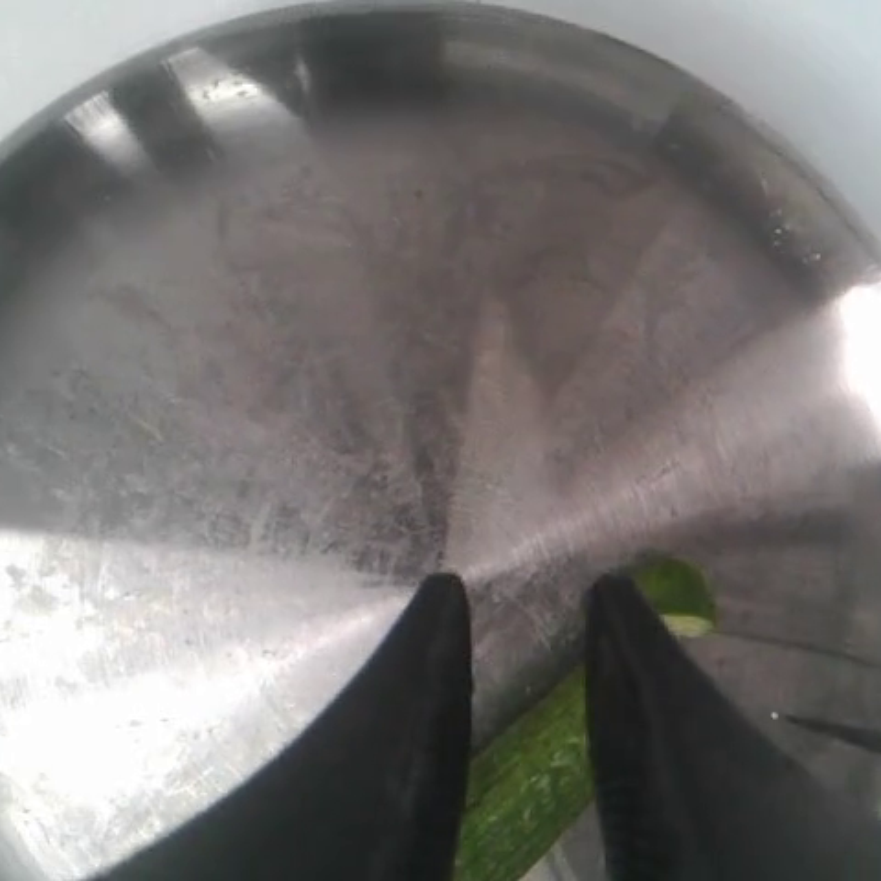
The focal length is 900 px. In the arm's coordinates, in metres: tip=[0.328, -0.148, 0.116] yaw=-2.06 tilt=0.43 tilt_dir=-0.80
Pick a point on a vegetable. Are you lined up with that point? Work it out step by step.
Vegetable: at (531, 782)
Spot straight below the gripper: (472, 557)
Offset right in the image ≈ 0.011 m
Offset up in the image ≈ -0.044 m
Image right, in the arm's axes = (cos(yaw), sin(yaw)) = (cos(-2.06), sin(-2.06)) = (-0.470, -0.883)
Image up, in the arm's axes = (-sin(yaw), cos(yaw)) = (0.883, -0.470)
Move = offset right * image right + offset up * image up = 0.011 * (-0.470, -0.883) + (-0.044) * (0.883, -0.470) = (-0.044, 0.011) m
New position = tip + move = (0.328, -0.148) + (-0.044, 0.011) = (0.284, -0.137) m
Length of the move = sqrt((-0.044)^2 + 0.011^2) = 0.045 m
Lined up (within 0.02 m)? 0.045 >= 0.02, so no
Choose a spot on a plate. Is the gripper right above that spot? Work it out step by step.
Plate: at (210, 276)
Spot straight below the gripper: (472, 557)
Offset right in the image ≈ -0.059 m
Offset up in the image ≈ 0.065 m
Image right, in the arm's axes = (cos(yaw), sin(yaw)) = (cos(-2.06), sin(-2.06)) = (-0.470, -0.883)
Image up, in the arm's axes = (-sin(yaw), cos(yaw)) = (0.883, -0.470)
Move = offset right * image right + offset up * image up = -0.059 * (-0.470, -0.883) + 0.065 * (0.883, -0.470) = (0.085, 0.022) m
New position = tip + move = (0.328, -0.148) + (0.085, 0.022) = (0.413, -0.126) m
Length of the move = sqrt(0.085^2 + 0.022^2) = 0.088 m
Lined up (within 0.02 m)? 0.088 >= 0.02, so no
